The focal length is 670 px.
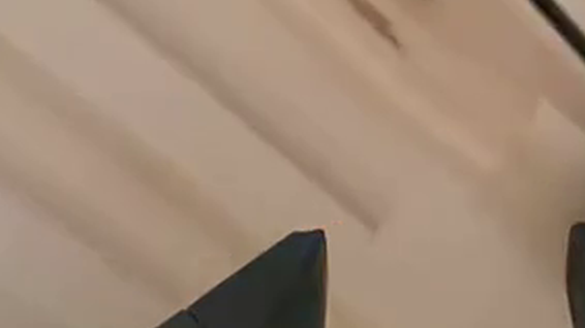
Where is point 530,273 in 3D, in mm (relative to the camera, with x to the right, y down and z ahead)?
(75, 35, 205)

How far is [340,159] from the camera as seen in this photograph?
19.4cm

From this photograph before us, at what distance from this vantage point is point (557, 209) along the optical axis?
209mm

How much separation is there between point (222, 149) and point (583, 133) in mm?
120

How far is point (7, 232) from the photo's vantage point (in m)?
0.173

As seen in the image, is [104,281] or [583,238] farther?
[104,281]

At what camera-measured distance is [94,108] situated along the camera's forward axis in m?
0.181

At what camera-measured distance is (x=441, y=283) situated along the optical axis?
19.8 centimetres

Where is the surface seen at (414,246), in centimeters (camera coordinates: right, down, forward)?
(3.7, 2.4, 19.7)

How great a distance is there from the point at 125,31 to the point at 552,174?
0.137 m

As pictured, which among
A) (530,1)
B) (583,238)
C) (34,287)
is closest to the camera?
(583,238)

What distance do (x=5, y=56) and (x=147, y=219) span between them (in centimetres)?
5.4

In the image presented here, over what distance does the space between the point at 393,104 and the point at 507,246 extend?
57mm

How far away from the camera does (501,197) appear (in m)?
0.205

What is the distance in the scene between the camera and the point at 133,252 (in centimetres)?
17.9

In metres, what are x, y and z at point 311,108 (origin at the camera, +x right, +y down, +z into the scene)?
(0.006, -0.016, 0.194)

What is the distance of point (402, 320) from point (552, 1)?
0.391 feet

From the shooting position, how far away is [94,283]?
0.579 ft

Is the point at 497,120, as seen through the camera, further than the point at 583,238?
Yes

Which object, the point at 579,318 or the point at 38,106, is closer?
the point at 579,318

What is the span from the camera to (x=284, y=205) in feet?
0.621

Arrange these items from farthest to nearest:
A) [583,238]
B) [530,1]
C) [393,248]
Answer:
[530,1] > [393,248] > [583,238]

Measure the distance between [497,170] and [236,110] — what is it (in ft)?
0.273
